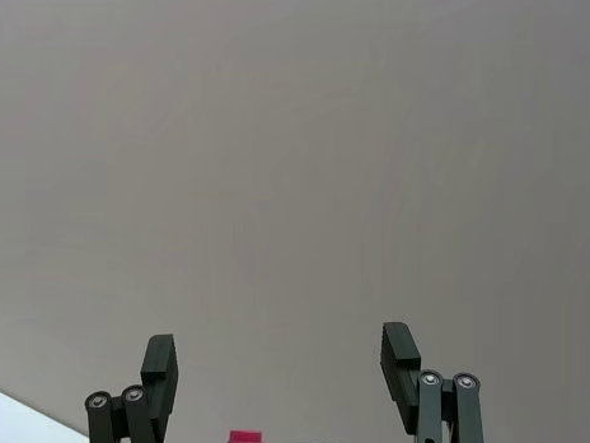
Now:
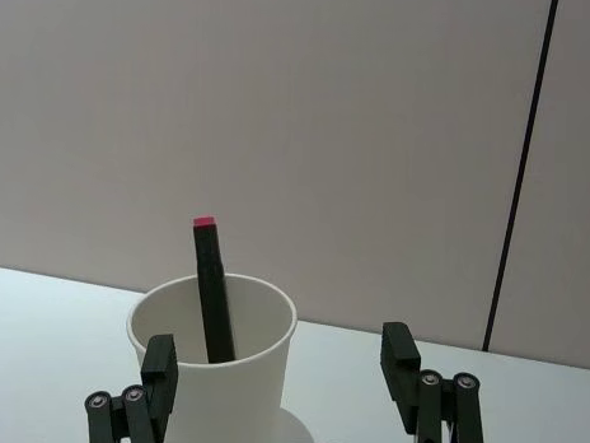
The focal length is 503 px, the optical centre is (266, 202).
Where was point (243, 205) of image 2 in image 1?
[306, 394]
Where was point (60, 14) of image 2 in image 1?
[137, 123]
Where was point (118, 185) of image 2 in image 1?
[156, 330]
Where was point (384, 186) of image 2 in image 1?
[515, 416]
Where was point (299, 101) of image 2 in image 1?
[405, 272]
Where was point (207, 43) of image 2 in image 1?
[297, 181]
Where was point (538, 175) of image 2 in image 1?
out of view
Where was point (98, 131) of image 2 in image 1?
[147, 261]
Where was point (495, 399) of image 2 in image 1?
out of view
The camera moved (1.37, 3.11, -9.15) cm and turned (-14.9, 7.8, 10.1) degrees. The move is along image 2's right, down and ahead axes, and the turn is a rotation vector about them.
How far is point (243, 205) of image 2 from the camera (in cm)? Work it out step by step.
Same point in image 1: (306, 394)
Lens distortion: small
Corrected for the turn = (306, 394) rotated by (14.9, -7.8, -10.1) degrees = (257, 251)
Shift in y = 251 − 205 = 46 px
Pixels from centre = 251 − 202 = 49 px
Depth = (focal length × move down − pixels from centre × move ahead) / shift = (503 × 3.11 − 49 × (-9.15)) / 46 = (1564.33 − (-448.35)) / 46 = 2012.68 / 46 = 43.8 cm
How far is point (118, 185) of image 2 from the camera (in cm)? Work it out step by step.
Same point in image 1: (156, 330)
Lens distortion: small
Corrected for the turn = (156, 330) rotated by (14.9, -7.8, -10.1) degrees = (100, 222)
Shift in y = 222 − 185 = 37 px
Pixels from centre = 222 − 202 = 20 px
Depth = (focal length × move down − pixels from centre × move ahead) / shift = (503 × 3.11 − 20 × (-9.15)) / 37 = (1564.33 − (-183)) / 37 = 1747.33 / 37 = 47.2 cm
